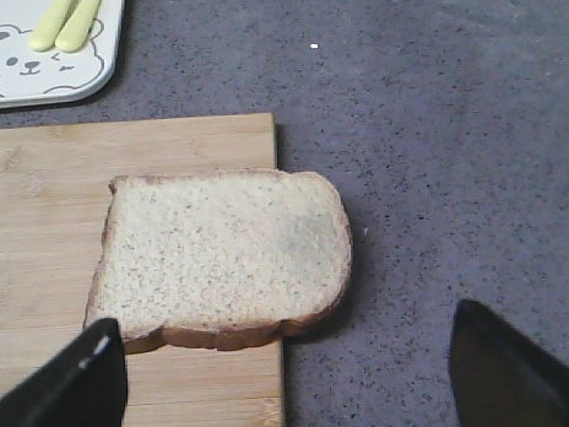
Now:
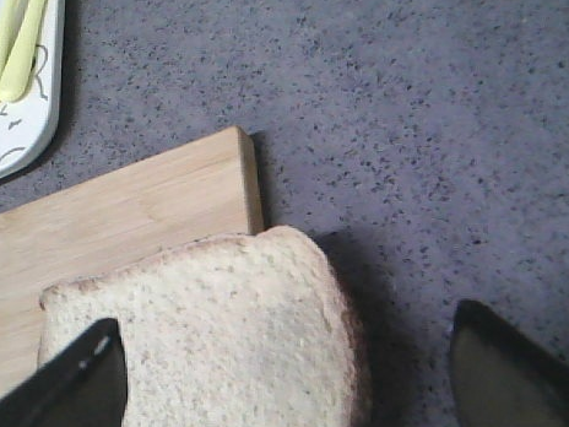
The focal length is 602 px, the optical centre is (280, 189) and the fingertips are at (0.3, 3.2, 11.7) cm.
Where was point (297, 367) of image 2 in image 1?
[313, 249]
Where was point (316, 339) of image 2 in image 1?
[327, 237]
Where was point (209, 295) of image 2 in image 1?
[252, 201]
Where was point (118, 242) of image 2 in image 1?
[167, 164]
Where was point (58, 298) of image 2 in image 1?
[127, 184]
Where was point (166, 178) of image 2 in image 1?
[211, 132]
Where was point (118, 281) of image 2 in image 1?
[181, 181]
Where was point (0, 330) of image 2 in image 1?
[53, 203]
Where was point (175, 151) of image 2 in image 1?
[221, 117]
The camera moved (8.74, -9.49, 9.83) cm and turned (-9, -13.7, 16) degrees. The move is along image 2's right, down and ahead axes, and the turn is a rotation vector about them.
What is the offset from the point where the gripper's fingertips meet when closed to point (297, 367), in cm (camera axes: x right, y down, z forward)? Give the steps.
In image 1: (313, 249)
Lens distortion: small
With the camera's turn undone = (313, 249) rotated by (9, 13.7, -16) degrees = (463, 123)
Parallax in y = 123 − 367 = -244 px
Pixels from centre = 123 − 189 = -66 px
Depth = (focal length × move down − pixels from centre × move ahead) / parallax = (602 × (-9.49) − (-66) × 9.83) / (-244) = (-5712.98 − (-648.78)) / (-244) = -5064.2 / (-244) = 20.8 cm
Right of the camera = (x − centre x) × depth / focal length = (297 − 280) × 20.8 / 602 = 0.6 cm
Down from the camera = (y − centre y) × depth / focal length = (367 − 189) × 20.8 / 602 = 6.2 cm
Offset = (right, down, depth) − fingertips = (0.6, 6.2, 20.8) − (0.3, 3.2, 11.7) = (0.3, 3.0, 9.1) cm
Is that point where the fingertips would close? no
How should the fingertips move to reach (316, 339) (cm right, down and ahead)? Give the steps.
In image 1: (327, 237)
Lens distortion: small
With the camera's turn undone = (327, 237) rotated by (9, 13.7, -16) degrees = (475, 107)
Parallax in y = 107 − 339 = -232 px
Pixels from centre = 107 − 189 = -82 px
Depth = (focal length × move down − pixels from centre × move ahead) / parallax = (602 × (-9.49) − (-82) × 9.83) / (-232) = (-5712.98 − (-806.06)) / (-232) = -4906.92 / (-232) = 21.2 cm
Right of the camera = (x − centre x) × depth / focal length = (316 − 280) × 21.2 / 602 = 1.3 cm
Down from the camera = (y − centre y) × depth / focal length = (339 − 189) × 21.2 / 602 = 5.3 cm
Offset = (right, down, depth) − fingertips = (1.3, 5.3, 21.2) − (0.3, 3.2, 11.7) = (1.0, 2.1, 9.5) cm
Is that point where the fingertips would close? no
